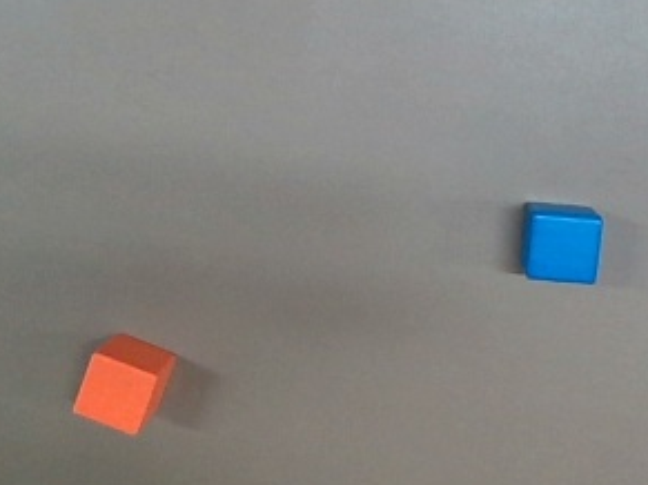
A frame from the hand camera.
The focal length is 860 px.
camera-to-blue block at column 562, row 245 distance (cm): 58.9
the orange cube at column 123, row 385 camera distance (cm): 65.6
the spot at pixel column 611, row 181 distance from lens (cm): 62.3
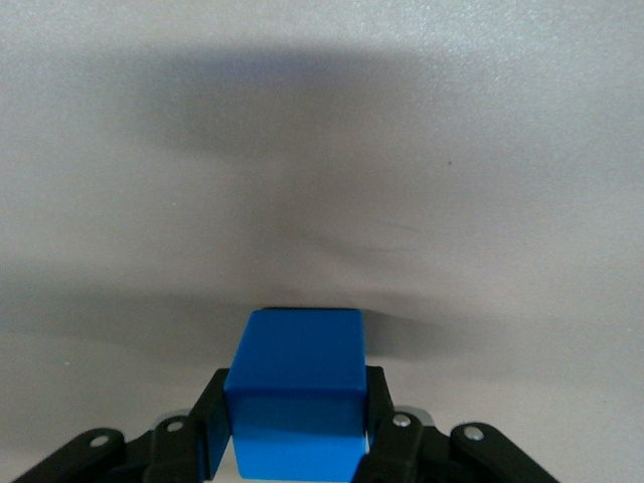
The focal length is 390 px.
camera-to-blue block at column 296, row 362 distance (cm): 14.3
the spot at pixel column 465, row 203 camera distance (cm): 15.1
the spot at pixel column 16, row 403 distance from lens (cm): 21.9
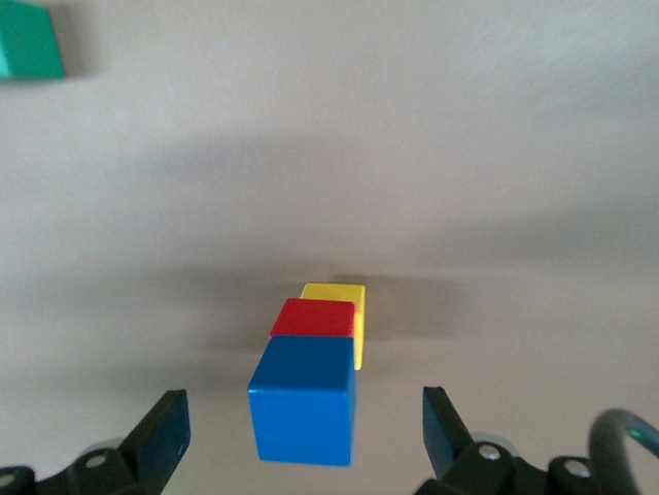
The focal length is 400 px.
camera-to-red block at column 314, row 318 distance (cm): 25.9
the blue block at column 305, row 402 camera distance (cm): 19.2
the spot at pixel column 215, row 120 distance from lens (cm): 29.8
